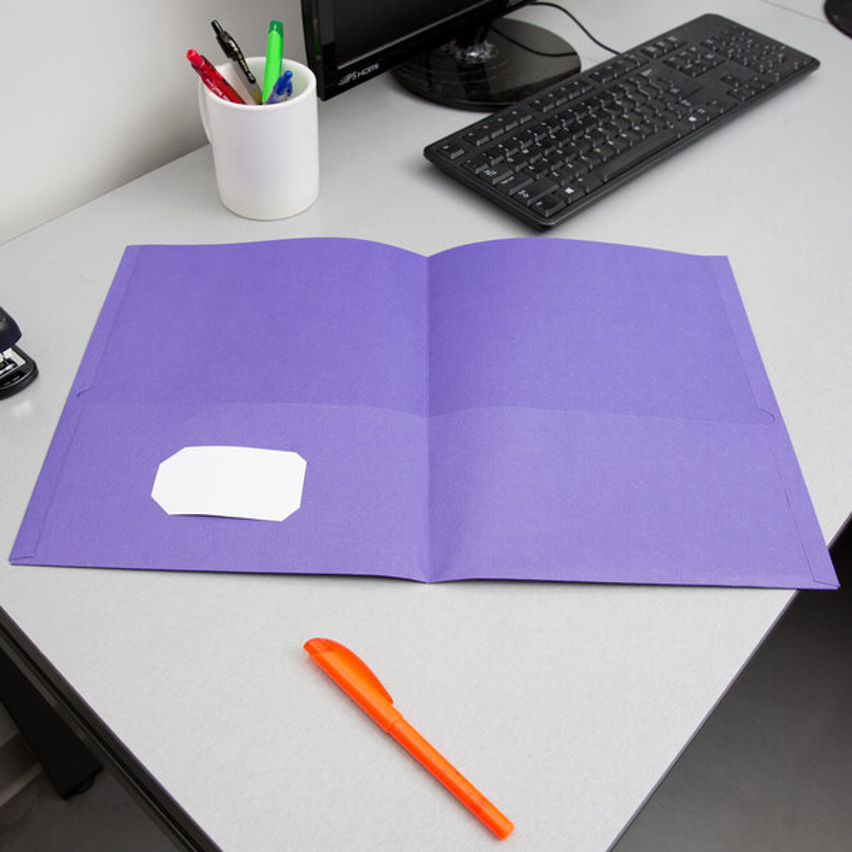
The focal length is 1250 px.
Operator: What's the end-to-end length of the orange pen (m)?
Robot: I'd say 0.16 m.
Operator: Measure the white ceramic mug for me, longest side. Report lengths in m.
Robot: About 0.12 m.
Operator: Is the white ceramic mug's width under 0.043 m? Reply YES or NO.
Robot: NO.
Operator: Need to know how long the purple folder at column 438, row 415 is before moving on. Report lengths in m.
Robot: It's about 0.48 m long.
